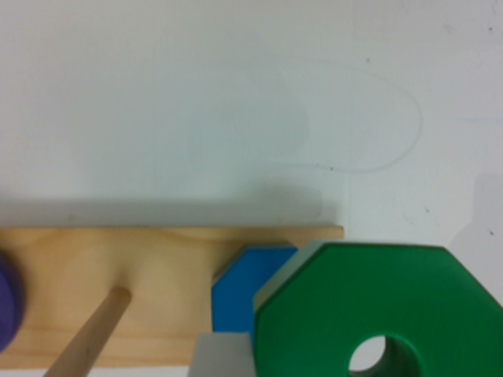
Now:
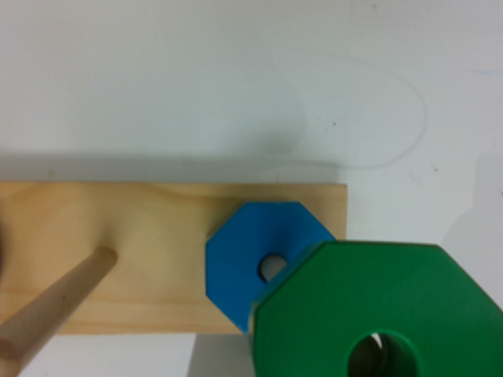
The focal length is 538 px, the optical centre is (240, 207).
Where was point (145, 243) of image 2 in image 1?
[156, 283]
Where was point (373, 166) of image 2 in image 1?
[368, 208]
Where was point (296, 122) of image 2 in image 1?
[296, 168]
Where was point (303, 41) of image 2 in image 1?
[301, 94]
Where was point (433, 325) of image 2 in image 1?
moved
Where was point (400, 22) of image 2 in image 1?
[391, 75]
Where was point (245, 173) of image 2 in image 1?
[249, 215]
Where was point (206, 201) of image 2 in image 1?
[213, 244]
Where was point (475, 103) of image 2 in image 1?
[463, 148]
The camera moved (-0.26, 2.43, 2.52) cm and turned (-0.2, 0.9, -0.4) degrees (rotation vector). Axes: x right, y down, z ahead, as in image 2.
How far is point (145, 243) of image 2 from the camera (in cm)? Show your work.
Match in image 1: (156, 283)
Lens distortion: small
Without the rotation = (156, 283) rotated by (0.2, -0.9, 0.4) degrees = (147, 281)
Parallax in y = 281 - 243 = 38 px
Pixels from centre = 281 - 207 = 74 px
Depth = (focal length * move down - pixels from centre * move ahead) / parallax = (538 * 2.43 - 74 * 2.52) / 38 = (1307.34 - 186.48) / 38 = 1120.86 / 38 = 29.5 cm
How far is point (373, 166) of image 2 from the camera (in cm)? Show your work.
Match in image 1: (368, 208)
Lens distortion: small
Without the rotation = (368, 208) rotated by (0.2, -0.9, 0.4) degrees = (359, 207)
Parallax in y = 207 - 166 = 41 px
Pixels from centre = 207 - 207 = 0 px
Depth = (focal length * move down - pixels from centre * move ahead) / parallax = (538 * 2.43 - 0 * 2.52) / 41 = (1307.34 - 0) / 41 = 1307.34 / 41 = 31.9 cm
